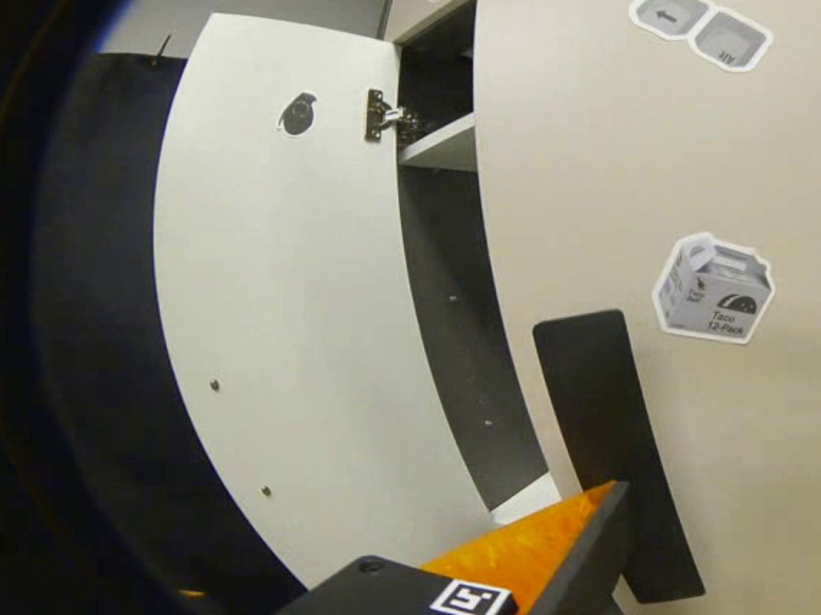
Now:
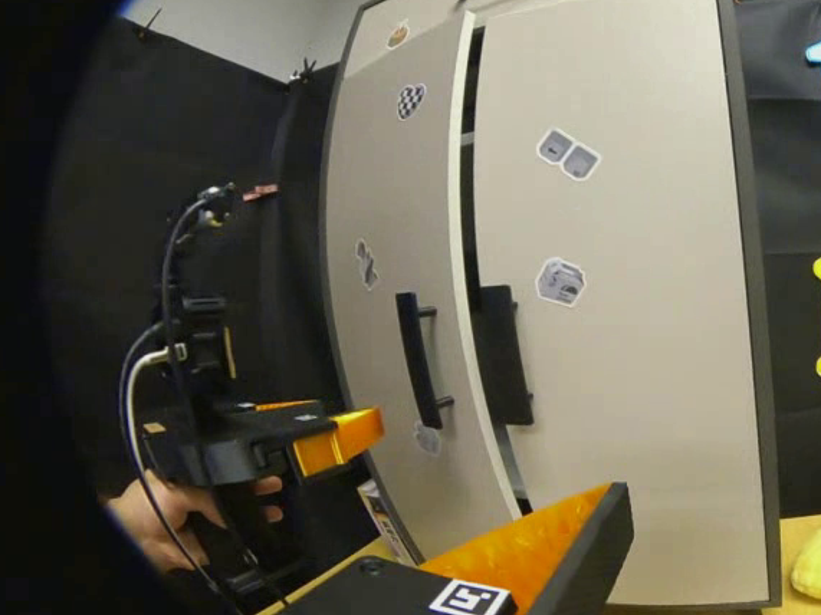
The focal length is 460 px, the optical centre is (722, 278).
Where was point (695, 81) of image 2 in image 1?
out of view
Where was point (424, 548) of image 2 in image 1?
hidden
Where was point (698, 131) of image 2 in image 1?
out of view
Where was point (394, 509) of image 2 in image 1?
hidden
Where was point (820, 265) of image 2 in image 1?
out of view
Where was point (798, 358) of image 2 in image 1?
out of view
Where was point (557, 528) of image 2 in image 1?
on the gripper
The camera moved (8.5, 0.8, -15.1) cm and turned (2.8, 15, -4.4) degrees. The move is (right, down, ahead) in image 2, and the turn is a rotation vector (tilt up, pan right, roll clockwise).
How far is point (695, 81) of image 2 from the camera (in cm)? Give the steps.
Match in image 1: out of view, so can't triangulate
Estimated depth ≈ 39.9 cm
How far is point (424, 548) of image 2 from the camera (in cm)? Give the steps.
Match in image 1: hidden, so can't triangulate
Estimated depth ≈ 43.5 cm
